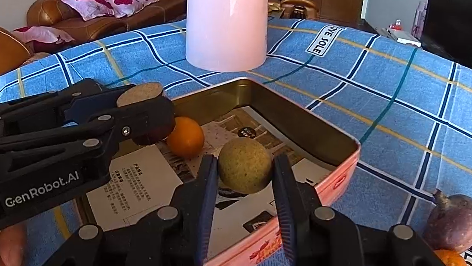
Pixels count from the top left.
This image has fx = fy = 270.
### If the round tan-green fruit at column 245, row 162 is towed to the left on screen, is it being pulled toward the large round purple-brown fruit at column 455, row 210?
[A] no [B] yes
A

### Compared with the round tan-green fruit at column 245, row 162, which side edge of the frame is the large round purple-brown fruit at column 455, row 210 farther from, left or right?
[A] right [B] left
B

